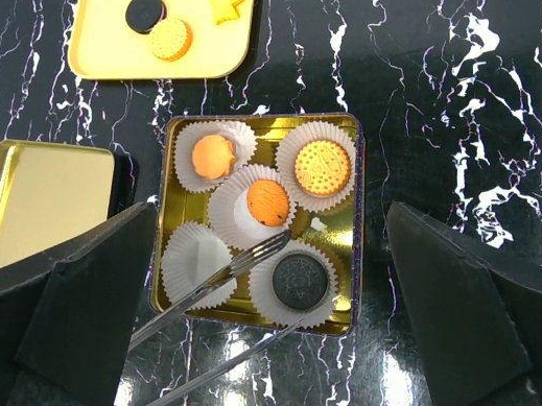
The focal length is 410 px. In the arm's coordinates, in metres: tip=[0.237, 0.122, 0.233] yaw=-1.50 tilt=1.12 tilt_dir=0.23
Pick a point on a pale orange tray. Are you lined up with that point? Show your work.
Pale orange tray: at (107, 50)
Where the gripper would land if lowered vertically: (350, 236)
Gap right in the image ≈ -0.264 m
Gap up in the image ≈ 0.212 m
Image right, in the arm's axes = (cos(yaw), sin(yaw)) = (cos(-1.50), sin(-1.50)) = (0.071, -0.997)
Image up, in the arm's axes = (-sin(yaw), cos(yaw)) = (0.997, 0.071)
Move = gap right × image right + gap up × image up = -0.264 × (0.071, -0.997) + 0.212 × (0.997, 0.071) = (0.193, 0.278) m
Goal = tip + move = (0.237, 0.122) + (0.193, 0.278) = (0.430, 0.400) m
Distance to move = √(0.193² + 0.278²) = 0.338 m
Lined up (within 0.02 m)? 0.338 ≥ 0.02, so no
